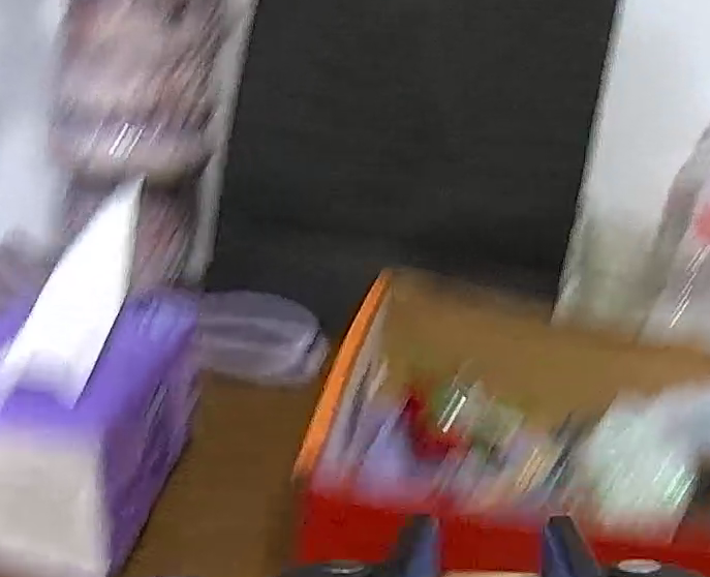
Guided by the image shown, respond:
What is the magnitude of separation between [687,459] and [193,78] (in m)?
0.414

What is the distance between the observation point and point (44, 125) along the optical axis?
2.122 feet

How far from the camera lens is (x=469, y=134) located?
1.678 feet

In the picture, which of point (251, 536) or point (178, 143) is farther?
point (178, 143)

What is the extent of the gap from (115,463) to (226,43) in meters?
0.396

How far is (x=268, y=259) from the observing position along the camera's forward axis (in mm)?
532

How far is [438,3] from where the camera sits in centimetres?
49.6

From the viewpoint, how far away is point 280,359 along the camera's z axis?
1.587ft

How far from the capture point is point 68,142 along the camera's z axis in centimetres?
52.6

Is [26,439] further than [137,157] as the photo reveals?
No

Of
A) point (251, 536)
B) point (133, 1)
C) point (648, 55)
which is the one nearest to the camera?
point (251, 536)

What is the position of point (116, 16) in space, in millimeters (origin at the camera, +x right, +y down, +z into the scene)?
(-170, -187, 495)

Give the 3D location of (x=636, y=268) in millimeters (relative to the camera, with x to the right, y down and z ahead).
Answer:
(232, -19, 613)

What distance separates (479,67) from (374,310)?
204mm

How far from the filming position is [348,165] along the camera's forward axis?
20.49 inches

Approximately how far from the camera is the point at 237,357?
481 millimetres

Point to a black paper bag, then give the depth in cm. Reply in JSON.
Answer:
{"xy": [423, 115], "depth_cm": 51.1}

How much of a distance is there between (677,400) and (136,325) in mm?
274

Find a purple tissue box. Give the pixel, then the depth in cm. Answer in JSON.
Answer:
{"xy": [42, 446], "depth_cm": 24.3}

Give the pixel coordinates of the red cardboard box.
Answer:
(607, 547)
